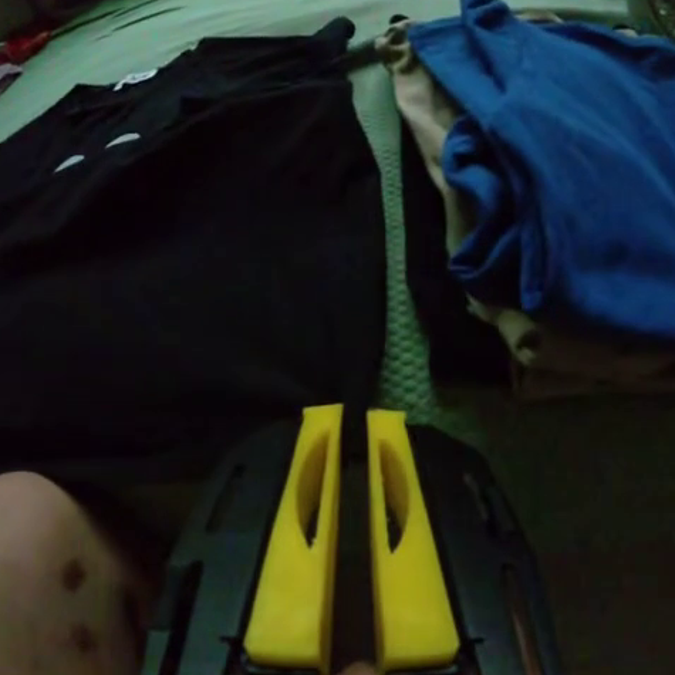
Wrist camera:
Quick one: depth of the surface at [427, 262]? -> ~22.4 centimetres
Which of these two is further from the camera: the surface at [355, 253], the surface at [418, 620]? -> The surface at [355, 253]
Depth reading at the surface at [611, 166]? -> ~16.6 centimetres
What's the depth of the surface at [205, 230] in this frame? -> ~27.0 centimetres
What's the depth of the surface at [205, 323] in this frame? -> ~23.0 centimetres
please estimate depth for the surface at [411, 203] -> ~25.0 centimetres
